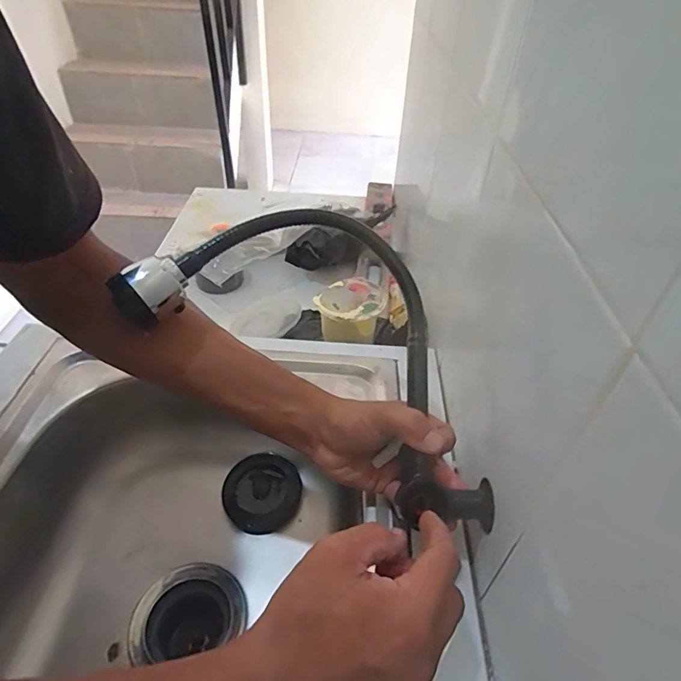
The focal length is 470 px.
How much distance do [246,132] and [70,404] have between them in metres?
2.387

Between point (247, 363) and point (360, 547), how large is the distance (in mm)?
198

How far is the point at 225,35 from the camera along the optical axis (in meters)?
2.026

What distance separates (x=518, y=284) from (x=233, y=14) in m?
2.045

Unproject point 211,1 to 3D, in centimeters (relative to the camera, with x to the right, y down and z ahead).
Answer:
(-50.5, -132.7, 182.9)

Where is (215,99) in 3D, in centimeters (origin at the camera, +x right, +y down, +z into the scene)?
(-55.3, -106.7, 207.0)

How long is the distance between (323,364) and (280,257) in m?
0.491

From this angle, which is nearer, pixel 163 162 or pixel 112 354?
pixel 112 354

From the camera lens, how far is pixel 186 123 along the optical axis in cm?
216.9

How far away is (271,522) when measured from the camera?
530 millimetres

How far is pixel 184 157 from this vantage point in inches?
82.99

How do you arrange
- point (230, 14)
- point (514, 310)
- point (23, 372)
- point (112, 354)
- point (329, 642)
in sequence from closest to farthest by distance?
point (329, 642) < point (112, 354) < point (23, 372) < point (514, 310) < point (230, 14)

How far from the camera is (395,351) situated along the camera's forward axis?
565 mm

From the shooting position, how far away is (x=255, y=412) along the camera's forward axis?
404 mm

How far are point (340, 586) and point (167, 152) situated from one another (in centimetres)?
224.3

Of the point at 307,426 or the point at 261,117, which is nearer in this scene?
the point at 307,426

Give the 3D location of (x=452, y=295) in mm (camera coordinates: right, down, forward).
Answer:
(227, -91, 946)

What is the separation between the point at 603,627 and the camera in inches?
13.10

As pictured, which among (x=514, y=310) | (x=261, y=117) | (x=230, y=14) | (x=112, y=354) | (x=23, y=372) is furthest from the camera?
(x=261, y=117)

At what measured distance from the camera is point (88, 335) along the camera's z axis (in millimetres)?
392

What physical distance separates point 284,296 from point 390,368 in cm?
37.6

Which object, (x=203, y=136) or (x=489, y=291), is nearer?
(x=489, y=291)

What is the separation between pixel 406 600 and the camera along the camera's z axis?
240 millimetres
